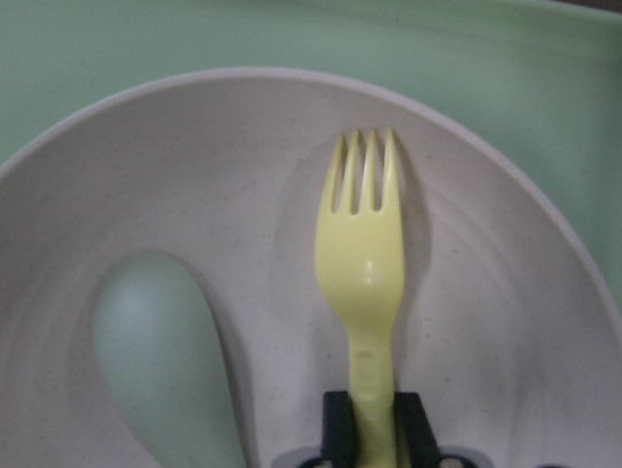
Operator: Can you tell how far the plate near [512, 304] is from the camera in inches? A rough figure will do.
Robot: Roughly 6 inches.
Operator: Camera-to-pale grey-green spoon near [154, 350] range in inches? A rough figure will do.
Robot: Roughly 7 inches.
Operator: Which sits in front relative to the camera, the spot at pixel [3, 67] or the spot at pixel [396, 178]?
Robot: The spot at pixel [396, 178].
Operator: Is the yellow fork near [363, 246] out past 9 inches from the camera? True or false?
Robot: False.
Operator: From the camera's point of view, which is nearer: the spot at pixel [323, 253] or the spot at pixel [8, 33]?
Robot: The spot at pixel [323, 253].
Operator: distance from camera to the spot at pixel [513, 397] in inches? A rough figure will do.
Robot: Roughly 6 inches.
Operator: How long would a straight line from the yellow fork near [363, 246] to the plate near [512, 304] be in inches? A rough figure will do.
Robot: Roughly 2 inches.
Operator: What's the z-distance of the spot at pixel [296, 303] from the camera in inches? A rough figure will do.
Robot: Roughly 7 inches.
